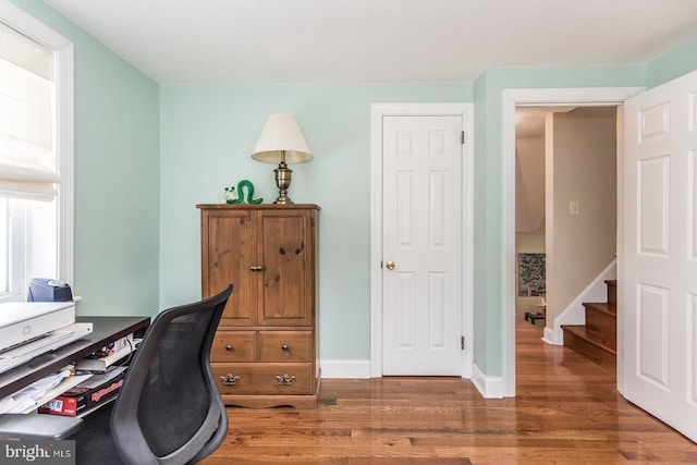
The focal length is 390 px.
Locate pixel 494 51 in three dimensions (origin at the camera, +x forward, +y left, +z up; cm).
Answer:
(248, -93, 114)

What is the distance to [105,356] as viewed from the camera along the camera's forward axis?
165 centimetres

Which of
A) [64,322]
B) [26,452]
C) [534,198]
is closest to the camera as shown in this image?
[26,452]

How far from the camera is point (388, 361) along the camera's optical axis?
121 inches

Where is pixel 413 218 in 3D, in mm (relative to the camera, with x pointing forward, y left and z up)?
(3061, -507, 111)

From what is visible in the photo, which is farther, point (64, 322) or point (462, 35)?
point (462, 35)

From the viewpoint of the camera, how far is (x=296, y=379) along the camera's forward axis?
2.56m

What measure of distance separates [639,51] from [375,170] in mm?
1864

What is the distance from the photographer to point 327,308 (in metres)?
3.05

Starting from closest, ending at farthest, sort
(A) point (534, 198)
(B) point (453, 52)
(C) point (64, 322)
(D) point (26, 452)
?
(D) point (26, 452)
(C) point (64, 322)
(B) point (453, 52)
(A) point (534, 198)

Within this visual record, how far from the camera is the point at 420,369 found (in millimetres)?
3076

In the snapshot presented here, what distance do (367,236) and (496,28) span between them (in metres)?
1.60

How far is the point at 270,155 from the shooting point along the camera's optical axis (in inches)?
114

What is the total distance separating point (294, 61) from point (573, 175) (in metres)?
2.99

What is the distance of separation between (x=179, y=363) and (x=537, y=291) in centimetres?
606

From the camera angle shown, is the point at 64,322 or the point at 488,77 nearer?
the point at 64,322

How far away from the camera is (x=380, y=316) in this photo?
10.0ft

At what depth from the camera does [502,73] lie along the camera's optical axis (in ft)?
8.98

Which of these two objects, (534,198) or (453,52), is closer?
(453,52)

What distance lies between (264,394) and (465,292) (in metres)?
1.65

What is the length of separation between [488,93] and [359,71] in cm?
92

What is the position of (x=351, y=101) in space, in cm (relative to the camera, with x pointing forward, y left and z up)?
(302, -2, 101)

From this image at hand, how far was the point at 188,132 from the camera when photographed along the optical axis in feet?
9.97
